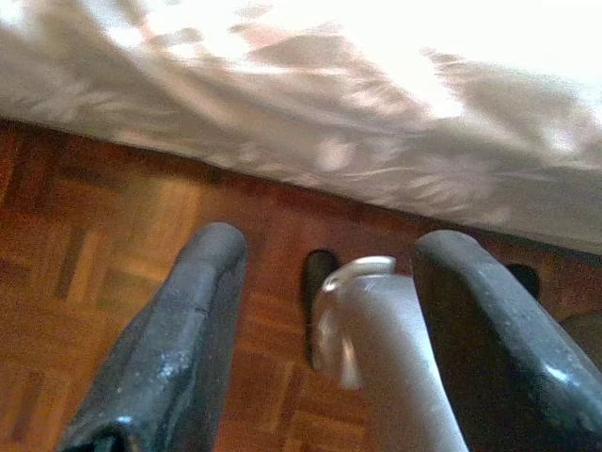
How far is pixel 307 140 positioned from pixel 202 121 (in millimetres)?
87

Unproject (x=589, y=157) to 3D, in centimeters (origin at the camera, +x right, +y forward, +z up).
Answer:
(20.8, 26.4, 4.9)

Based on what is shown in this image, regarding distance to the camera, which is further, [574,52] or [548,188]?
[548,188]

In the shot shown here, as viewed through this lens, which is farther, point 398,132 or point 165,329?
point 398,132

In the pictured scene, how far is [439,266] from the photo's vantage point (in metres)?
0.088

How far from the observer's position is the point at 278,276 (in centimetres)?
67.4

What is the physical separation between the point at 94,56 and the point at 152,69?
4.5 centimetres

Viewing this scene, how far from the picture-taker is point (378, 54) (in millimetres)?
252

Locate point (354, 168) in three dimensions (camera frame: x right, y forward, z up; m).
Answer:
(0.051, 0.341, 0.053)

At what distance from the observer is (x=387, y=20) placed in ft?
0.810

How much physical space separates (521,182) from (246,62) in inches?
9.14

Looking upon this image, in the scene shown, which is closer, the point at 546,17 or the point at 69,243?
the point at 546,17

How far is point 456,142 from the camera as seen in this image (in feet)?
0.908

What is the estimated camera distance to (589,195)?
293 mm

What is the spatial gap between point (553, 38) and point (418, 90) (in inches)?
3.51

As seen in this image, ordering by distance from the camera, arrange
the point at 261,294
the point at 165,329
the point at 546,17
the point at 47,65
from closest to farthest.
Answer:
the point at 165,329 < the point at 546,17 < the point at 47,65 < the point at 261,294

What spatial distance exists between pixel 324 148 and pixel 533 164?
16.0 cm

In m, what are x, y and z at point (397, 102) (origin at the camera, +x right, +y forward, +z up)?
(0.070, 0.264, 0.088)

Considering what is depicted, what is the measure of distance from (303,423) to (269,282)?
0.858 ft

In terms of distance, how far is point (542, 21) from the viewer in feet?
0.785

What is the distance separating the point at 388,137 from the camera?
11.31 inches

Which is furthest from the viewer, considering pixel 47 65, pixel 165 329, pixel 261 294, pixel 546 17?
pixel 261 294

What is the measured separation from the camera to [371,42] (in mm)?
250
